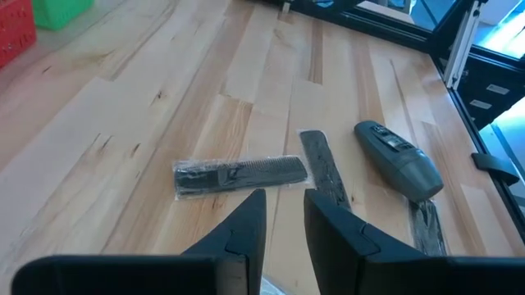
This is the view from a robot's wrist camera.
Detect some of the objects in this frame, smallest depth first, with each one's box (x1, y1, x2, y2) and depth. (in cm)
1. black comb: [174, 156, 308, 195], 24.1 cm
2. dark gray handheld device: [354, 120, 444, 202], 26.0 cm

